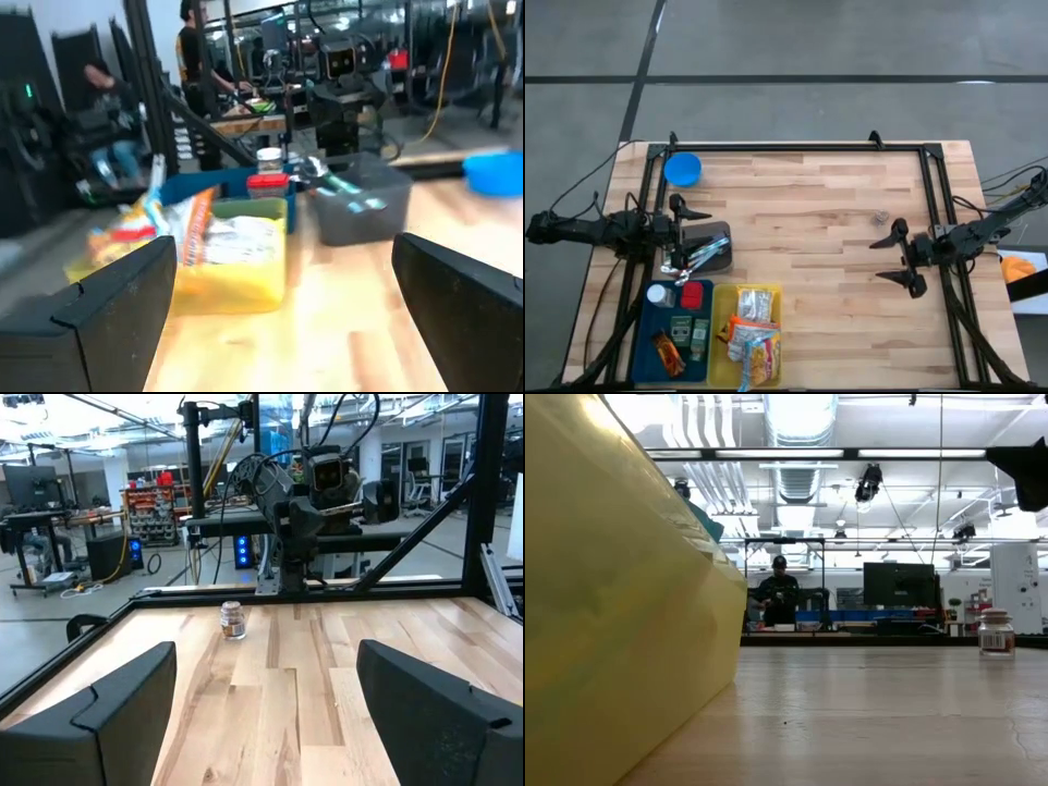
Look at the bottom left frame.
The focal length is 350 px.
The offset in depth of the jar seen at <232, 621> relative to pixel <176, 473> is -446.9 centimetres.
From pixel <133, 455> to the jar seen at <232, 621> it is 533.0 centimetres.
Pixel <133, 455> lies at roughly 514.7 centimetres from the camera.
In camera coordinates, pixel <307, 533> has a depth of 53.3 centimetres.
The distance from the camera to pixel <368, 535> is 121.6 centimetres.
